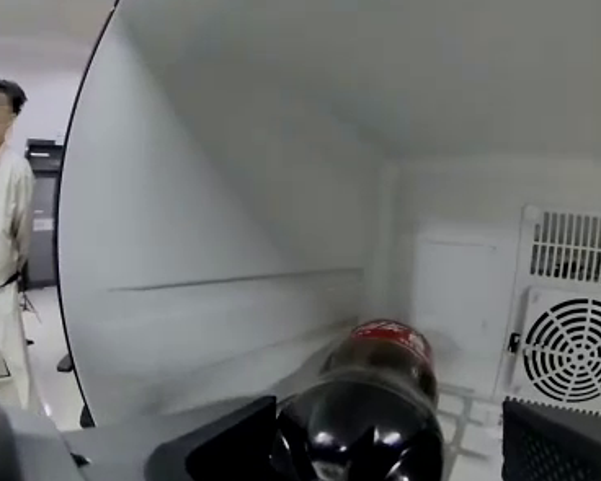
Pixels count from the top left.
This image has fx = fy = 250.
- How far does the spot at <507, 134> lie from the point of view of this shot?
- It's about 11.2 cm away.
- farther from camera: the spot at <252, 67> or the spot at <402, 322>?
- Probably the spot at <402, 322>.
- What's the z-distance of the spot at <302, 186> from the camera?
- It's 14.6 cm away.
